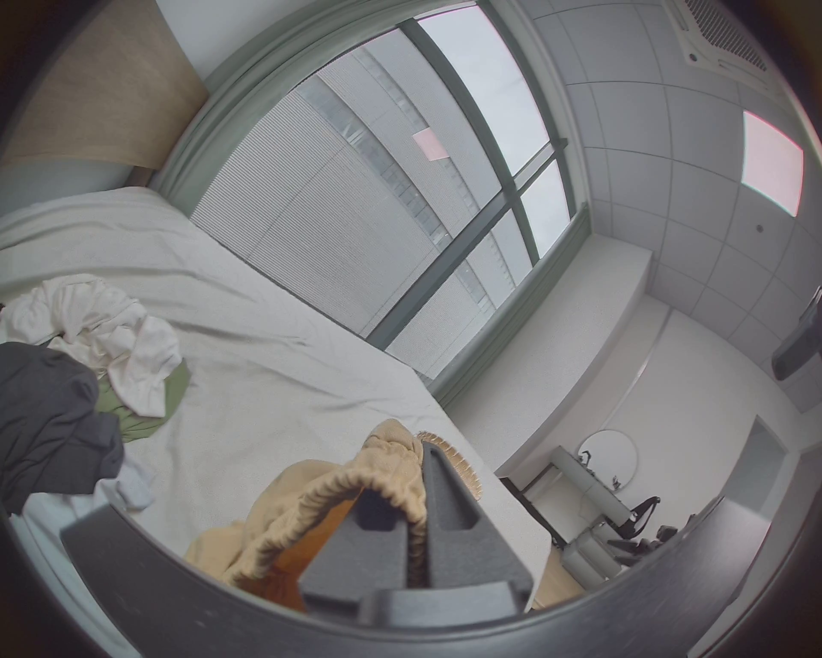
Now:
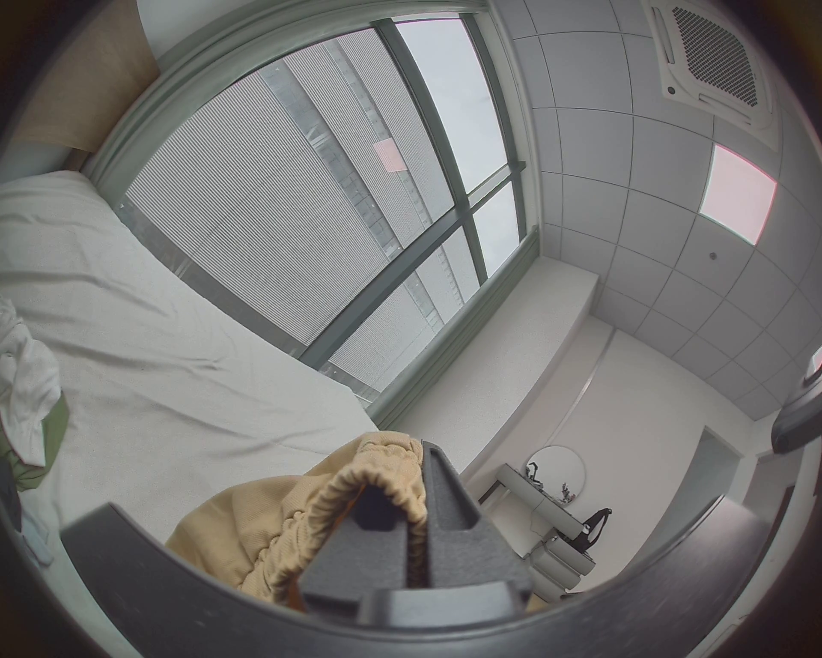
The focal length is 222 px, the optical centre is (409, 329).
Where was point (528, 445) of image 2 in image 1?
[583, 428]
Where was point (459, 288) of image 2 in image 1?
[510, 272]
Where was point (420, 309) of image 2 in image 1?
[472, 296]
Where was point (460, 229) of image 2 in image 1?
[509, 212]
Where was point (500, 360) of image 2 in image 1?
[555, 341]
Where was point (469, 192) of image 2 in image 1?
[514, 174]
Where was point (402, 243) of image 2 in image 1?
[450, 230]
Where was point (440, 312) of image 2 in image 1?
[492, 298]
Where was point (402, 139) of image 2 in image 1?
[441, 128]
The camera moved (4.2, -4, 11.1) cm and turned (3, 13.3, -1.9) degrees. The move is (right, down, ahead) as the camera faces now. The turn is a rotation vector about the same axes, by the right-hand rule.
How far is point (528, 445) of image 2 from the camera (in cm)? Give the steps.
Match in image 1: (583, 428)
Lens distortion: too large to triangulate
Depth by eye: about 205.9 cm
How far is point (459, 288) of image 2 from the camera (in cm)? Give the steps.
Match in image 1: (510, 272)
Lens distortion: small
Without the rotation = (510, 272) rotated by (-3, -13.3, 1.9) degrees = (454, 290)
Parallax in x = 454 - 459 = -5 px, too small to triangulate
Depth by eye: about 200.4 cm
